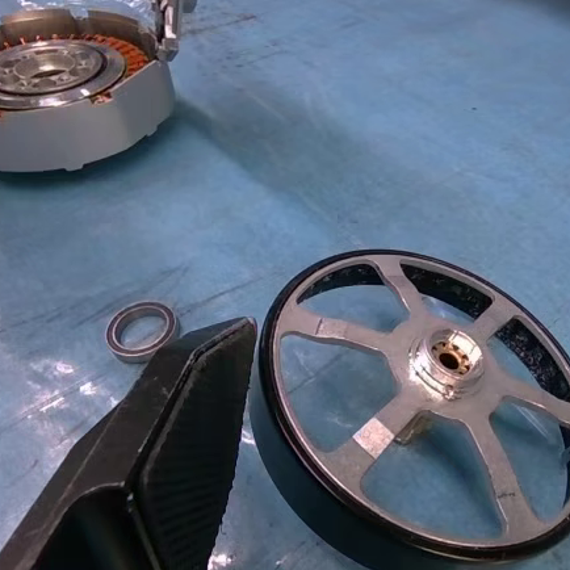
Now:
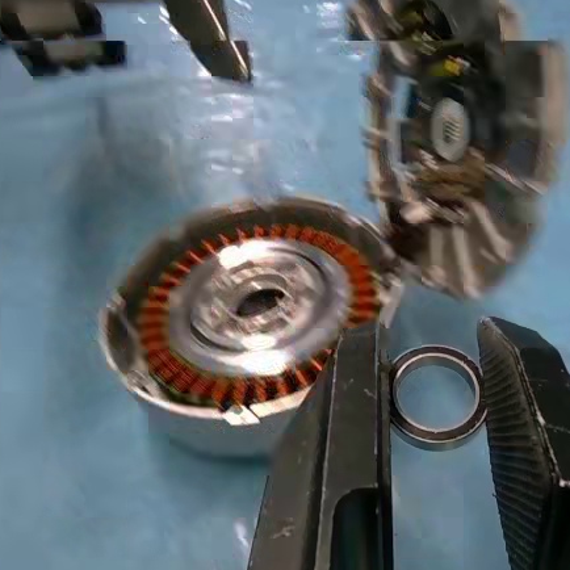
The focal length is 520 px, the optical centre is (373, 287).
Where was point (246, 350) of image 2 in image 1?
moved
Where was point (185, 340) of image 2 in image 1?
moved
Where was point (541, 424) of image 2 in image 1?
on the gripper
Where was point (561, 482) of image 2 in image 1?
on the gripper
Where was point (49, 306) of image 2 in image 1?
out of view
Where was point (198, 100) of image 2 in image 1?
out of view
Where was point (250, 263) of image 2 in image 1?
moved
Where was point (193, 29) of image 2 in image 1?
out of view
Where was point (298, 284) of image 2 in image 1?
moved
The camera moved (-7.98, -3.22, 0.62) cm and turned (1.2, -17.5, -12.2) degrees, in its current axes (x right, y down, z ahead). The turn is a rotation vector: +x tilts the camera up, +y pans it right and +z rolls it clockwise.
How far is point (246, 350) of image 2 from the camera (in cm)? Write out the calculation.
In image 1: it moved, so can't triangulate
Depth by eye ≈ 15.1 cm
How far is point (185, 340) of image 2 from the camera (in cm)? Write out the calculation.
In image 1: it moved, so can't triangulate
Depth by eye ≈ 15.5 cm
